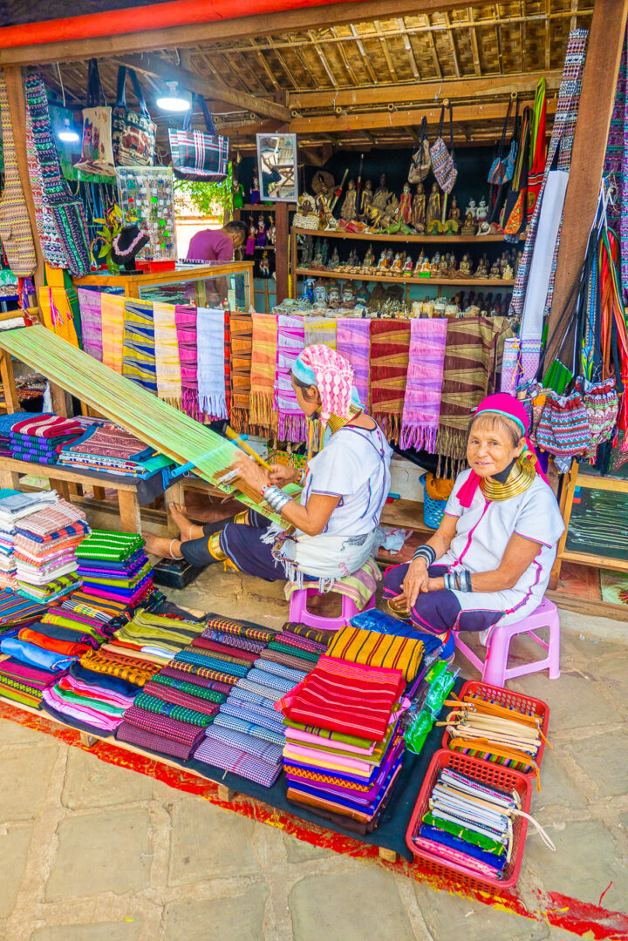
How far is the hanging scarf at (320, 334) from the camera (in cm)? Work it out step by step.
Edges: (332, 317), (333, 348)
Physical span ≈ 16.5 cm
Apparent span = √((333 - 332)² + (348 - 317)²) = 31 px
Focal length ≈ 610 px
Depth = focal length × physical span / apparent span = 610 × 16.5 / 31 = 324.7 cm
